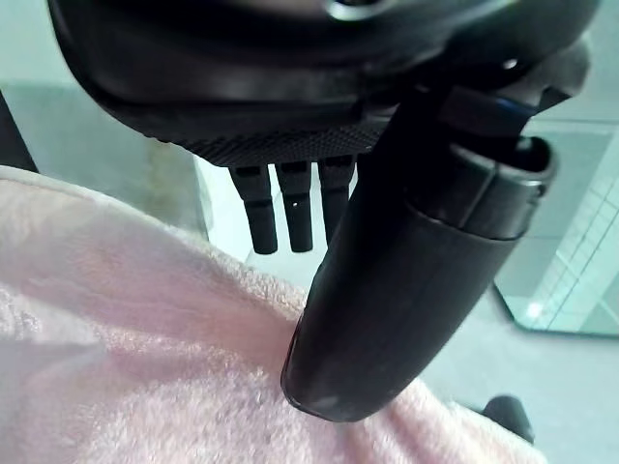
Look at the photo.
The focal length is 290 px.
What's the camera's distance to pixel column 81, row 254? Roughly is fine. That's 16 cm.
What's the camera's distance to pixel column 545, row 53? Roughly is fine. That's 5 cm.
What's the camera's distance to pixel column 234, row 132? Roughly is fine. That's 7 cm.
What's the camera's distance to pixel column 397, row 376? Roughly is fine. That's 8 cm.
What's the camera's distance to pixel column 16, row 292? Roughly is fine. That's 15 cm.
